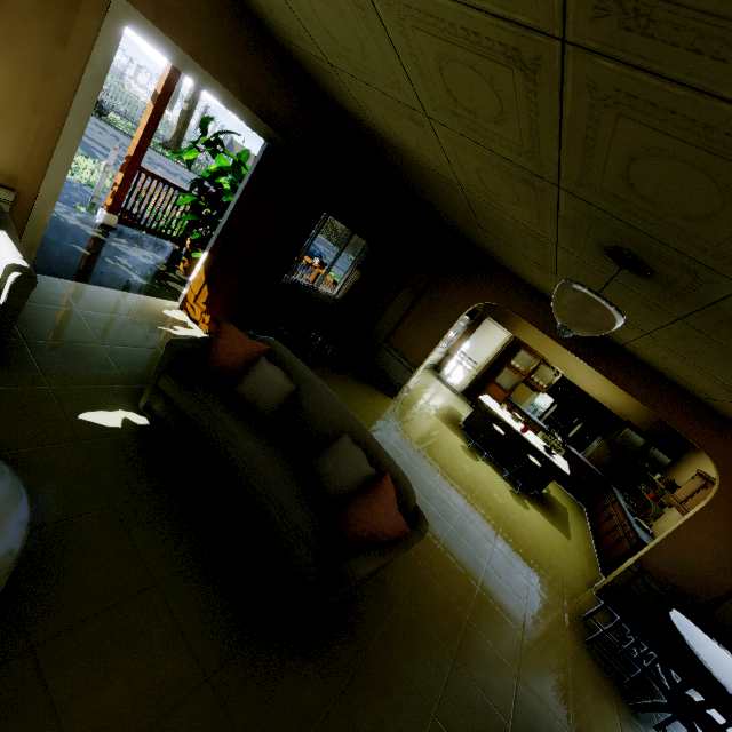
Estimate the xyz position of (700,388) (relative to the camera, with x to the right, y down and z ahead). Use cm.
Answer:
(360, 24, 394)

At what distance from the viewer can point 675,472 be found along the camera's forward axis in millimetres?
7945

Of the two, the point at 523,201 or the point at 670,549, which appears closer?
the point at 523,201

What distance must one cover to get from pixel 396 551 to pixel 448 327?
4588 mm

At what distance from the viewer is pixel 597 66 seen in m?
1.16

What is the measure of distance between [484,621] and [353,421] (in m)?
2.19

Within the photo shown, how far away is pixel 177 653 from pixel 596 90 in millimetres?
2826

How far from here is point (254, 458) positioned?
7.58ft

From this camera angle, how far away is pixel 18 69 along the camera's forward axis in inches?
92.4

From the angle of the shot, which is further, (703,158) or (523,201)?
(523,201)

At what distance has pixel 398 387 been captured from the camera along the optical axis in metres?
6.52

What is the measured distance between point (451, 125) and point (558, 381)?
9.01 m

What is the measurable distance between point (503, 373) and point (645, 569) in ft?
19.6

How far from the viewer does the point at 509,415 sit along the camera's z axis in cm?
783

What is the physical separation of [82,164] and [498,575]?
35.9 feet

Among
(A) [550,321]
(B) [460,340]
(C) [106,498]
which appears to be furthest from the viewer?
(B) [460,340]

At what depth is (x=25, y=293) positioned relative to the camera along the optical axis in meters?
2.13

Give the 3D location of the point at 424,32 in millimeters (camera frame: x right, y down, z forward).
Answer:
(260, -1472, 1616)

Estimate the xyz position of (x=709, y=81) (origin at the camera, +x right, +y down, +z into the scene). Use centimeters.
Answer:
(91, -75, 96)

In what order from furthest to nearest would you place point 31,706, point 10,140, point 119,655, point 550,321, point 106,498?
point 550,321 → point 10,140 → point 106,498 → point 119,655 → point 31,706

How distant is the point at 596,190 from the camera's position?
5.96ft

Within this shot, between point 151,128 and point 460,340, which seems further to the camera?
point 460,340

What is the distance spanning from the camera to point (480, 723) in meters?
2.35
